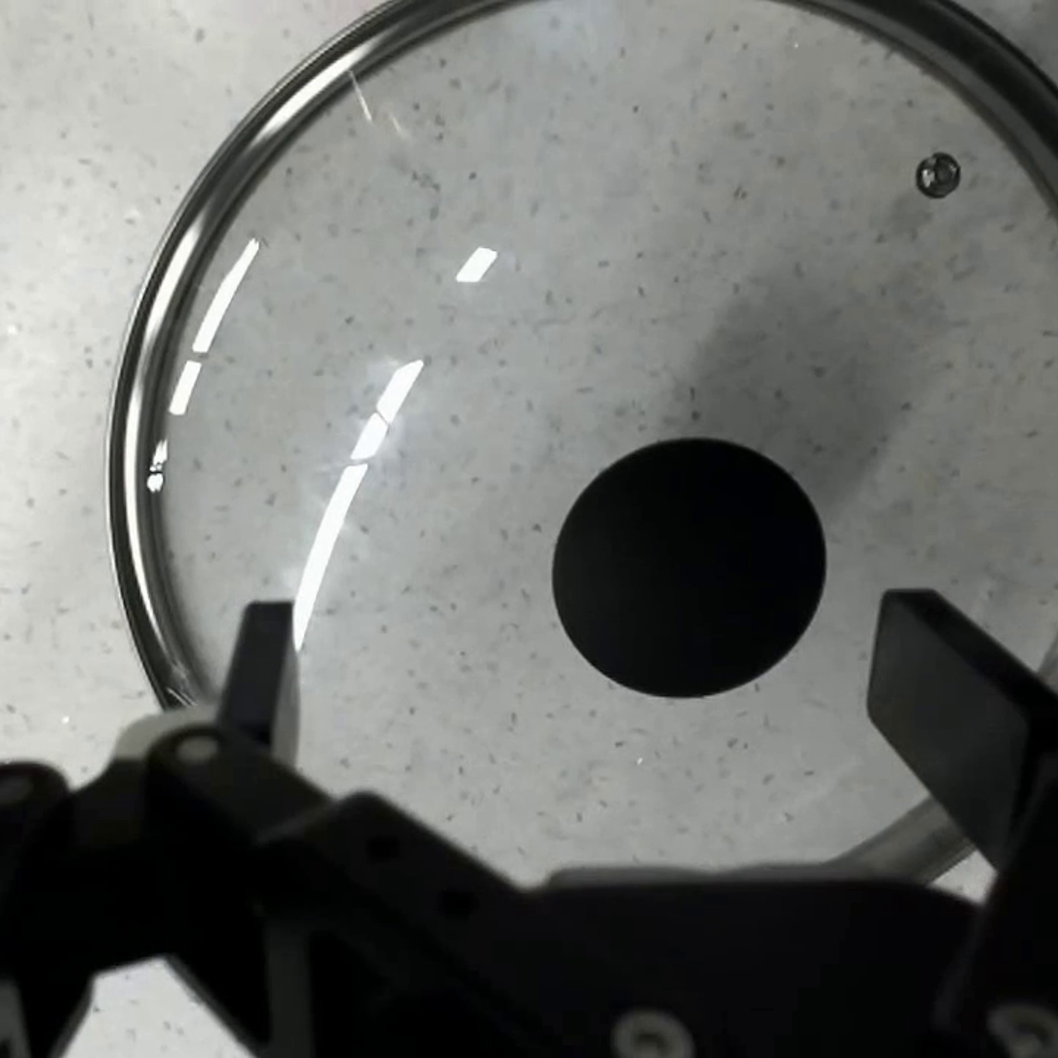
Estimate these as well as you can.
The black knob at 688,567 less wide than 0.09 m?
A) Yes B) No
A) Yes
How much distance separates the camera from the black knob at 688,567?
A) 0.158 m B) 0.228 m
B) 0.228 m
